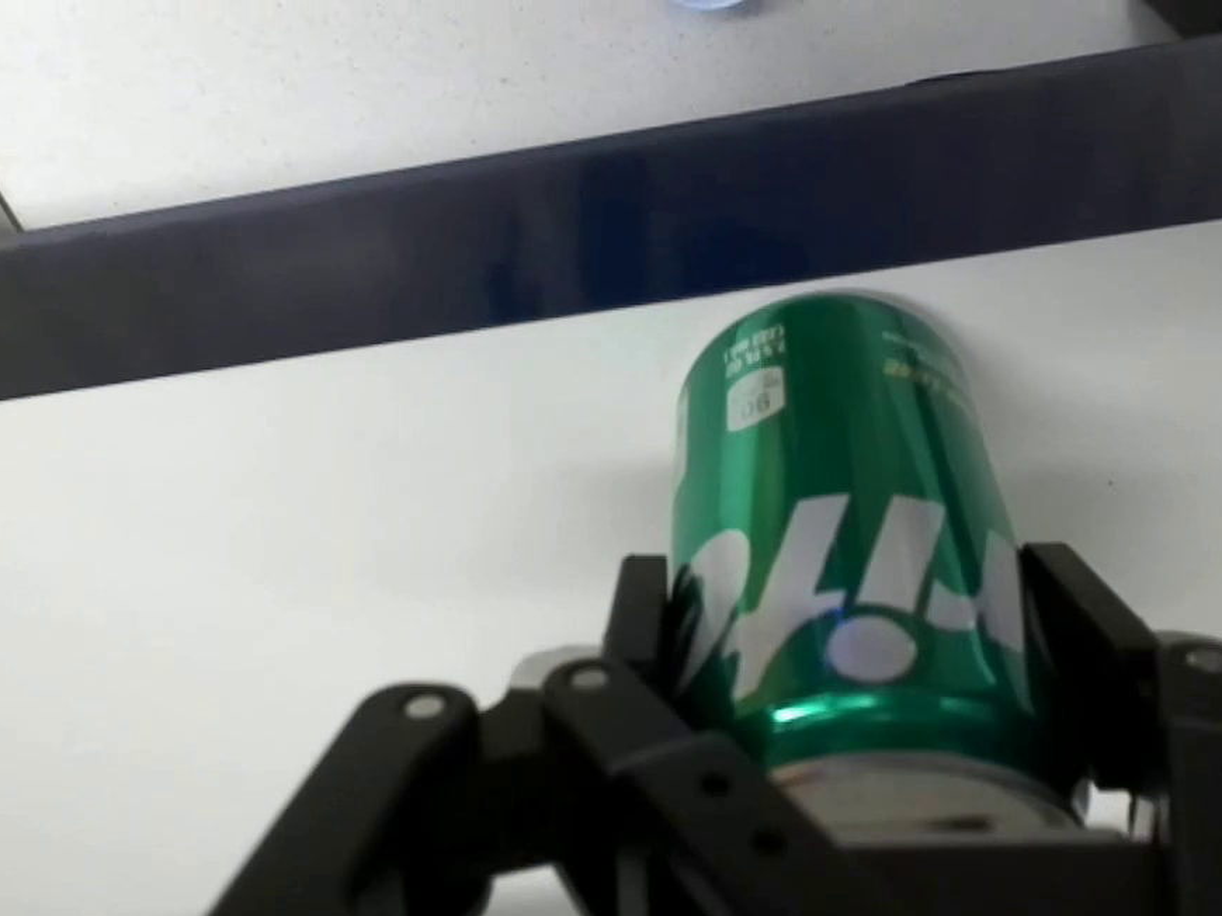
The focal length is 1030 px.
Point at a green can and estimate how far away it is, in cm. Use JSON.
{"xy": [849, 648], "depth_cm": 12.5}
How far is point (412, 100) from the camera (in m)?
0.822
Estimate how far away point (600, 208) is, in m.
0.225
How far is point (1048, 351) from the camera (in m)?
0.209
